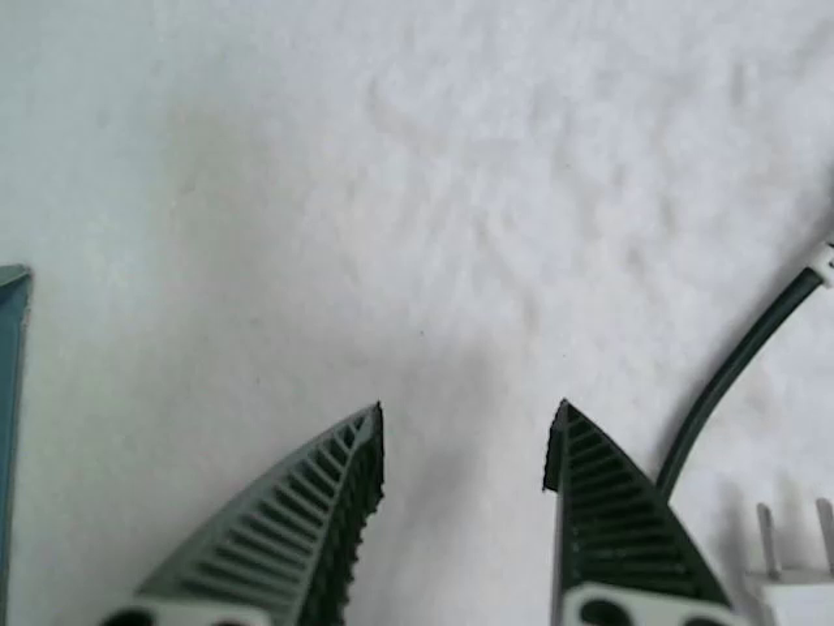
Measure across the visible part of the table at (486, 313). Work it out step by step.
Physical span ≈ 20.2 cm
Edge pixels: (33, 313), (759, 313)
Apparent span = 759 − 33 = 726 px
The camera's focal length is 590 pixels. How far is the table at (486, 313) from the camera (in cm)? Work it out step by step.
Depth = focal length × physical span ÷ apparent span = 590 × 20.2 ÷ 726 = 16.4 cm
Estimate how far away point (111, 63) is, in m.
0.187
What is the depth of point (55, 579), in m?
0.166
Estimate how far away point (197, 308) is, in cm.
16.9
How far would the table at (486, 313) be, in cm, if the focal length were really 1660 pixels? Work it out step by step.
Depth = focal length × physical span ÷ apparent span = 1660 × 20.2 ÷ 726 = 46.2 cm
